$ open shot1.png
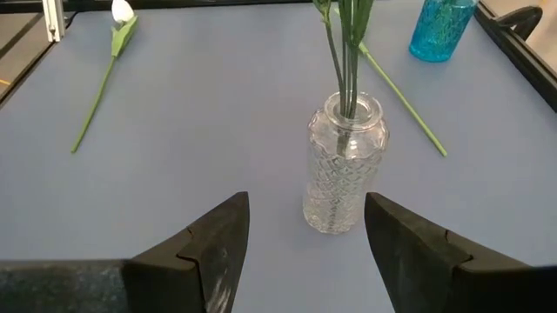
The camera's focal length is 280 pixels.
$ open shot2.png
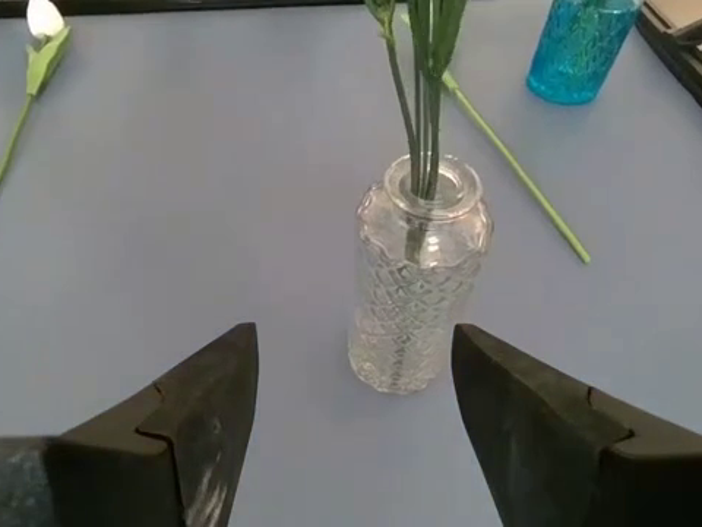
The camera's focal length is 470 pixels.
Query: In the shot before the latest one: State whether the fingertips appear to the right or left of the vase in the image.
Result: left
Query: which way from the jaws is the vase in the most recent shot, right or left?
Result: right
